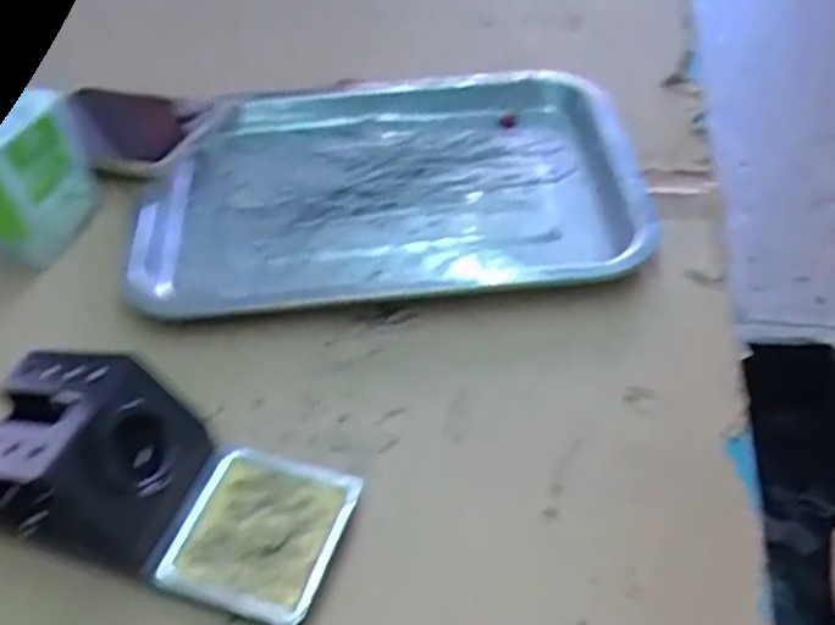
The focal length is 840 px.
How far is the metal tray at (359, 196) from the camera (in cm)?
53.6
